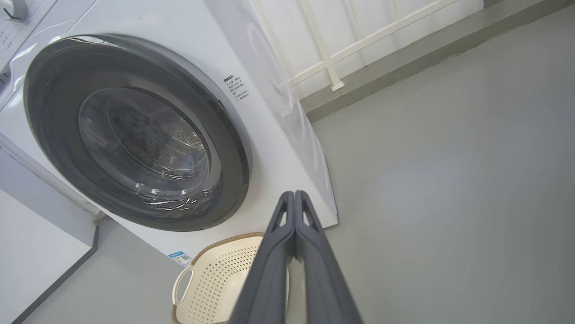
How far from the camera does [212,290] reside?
619 mm

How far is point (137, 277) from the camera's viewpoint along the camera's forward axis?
3.056 feet

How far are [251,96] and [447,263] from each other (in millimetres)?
490

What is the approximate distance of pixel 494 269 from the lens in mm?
367

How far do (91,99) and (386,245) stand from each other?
69.5 centimetres

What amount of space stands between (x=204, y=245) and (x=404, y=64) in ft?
3.772

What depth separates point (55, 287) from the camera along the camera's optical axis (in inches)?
50.15

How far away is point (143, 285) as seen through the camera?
869mm

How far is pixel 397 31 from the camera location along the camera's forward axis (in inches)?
40.74

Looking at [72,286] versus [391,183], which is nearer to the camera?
[391,183]

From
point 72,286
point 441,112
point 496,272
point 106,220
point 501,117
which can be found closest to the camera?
point 496,272

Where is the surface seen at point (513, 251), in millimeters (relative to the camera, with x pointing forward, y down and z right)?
(370, 165, 410)

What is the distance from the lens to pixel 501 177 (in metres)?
0.481

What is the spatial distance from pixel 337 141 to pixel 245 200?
53.9cm

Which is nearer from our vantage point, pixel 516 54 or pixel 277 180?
pixel 277 180

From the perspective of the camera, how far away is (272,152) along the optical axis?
0.459 meters

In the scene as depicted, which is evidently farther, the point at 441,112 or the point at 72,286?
the point at 72,286

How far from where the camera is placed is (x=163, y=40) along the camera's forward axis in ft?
1.114

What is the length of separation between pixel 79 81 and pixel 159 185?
29.0 centimetres

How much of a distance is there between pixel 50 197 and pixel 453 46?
8.517 feet

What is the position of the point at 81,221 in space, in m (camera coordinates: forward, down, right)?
(1.552, 0.455, -1.500)

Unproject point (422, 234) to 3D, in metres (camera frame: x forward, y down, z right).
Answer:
(0.479, 0.165, 0.305)

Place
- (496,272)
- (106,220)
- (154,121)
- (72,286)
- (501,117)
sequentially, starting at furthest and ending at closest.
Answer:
(106,220)
(72,286)
(501,117)
(154,121)
(496,272)
